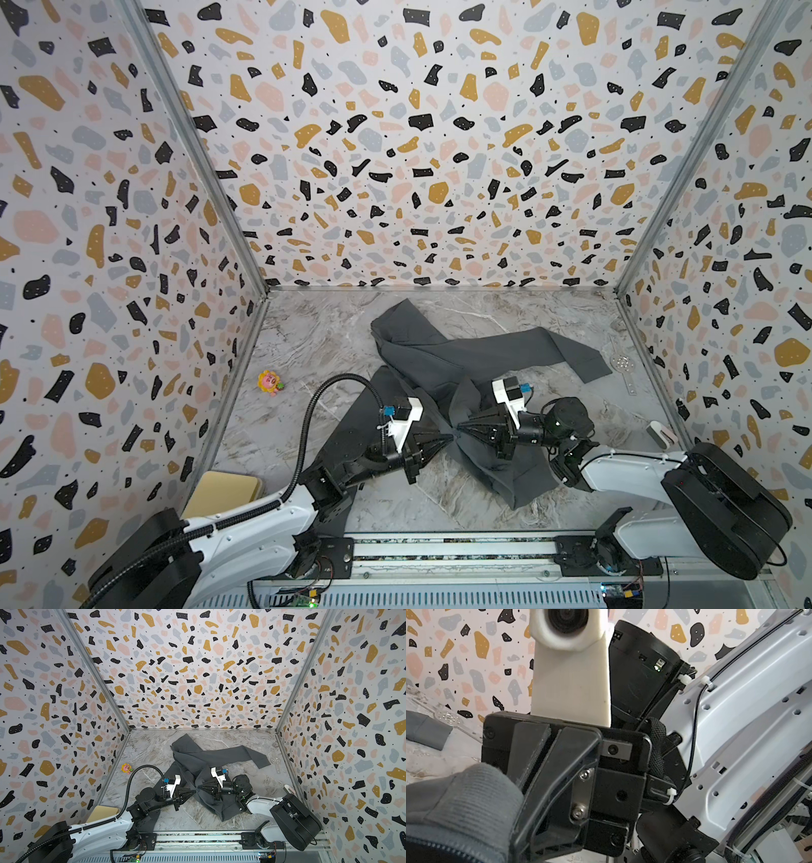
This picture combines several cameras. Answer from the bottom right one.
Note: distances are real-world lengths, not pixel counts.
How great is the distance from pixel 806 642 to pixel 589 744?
0.244 m

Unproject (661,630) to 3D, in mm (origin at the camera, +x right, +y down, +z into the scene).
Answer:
(99, -207, 701)

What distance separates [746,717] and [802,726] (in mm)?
80

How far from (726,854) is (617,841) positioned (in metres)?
0.650

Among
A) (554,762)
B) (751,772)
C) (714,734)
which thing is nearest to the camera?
(554,762)

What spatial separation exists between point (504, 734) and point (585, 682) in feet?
0.174

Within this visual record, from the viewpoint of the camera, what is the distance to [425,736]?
18.54 inches

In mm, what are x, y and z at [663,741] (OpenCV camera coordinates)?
(43, 7, 277)

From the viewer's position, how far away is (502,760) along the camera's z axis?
16.2 cm

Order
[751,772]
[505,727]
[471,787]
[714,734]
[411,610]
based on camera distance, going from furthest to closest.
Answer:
[411,610] > [751,772] > [714,734] > [505,727] > [471,787]

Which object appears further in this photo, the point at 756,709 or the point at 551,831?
the point at 756,709

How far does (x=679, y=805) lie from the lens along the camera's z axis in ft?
1.257

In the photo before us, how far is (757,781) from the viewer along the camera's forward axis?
0.383 metres

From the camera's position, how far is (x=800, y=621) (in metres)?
0.318

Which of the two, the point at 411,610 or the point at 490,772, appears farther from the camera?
the point at 411,610

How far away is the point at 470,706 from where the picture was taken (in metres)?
0.719

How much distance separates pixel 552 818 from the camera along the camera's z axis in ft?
0.473

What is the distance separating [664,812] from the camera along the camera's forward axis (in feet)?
1.288

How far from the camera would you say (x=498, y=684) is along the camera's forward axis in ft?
2.336

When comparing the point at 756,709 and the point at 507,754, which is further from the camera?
the point at 756,709

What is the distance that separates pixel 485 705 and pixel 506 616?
213 millimetres

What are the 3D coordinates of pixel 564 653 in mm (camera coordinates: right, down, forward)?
(-24, -39, 152)

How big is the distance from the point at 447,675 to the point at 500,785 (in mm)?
744
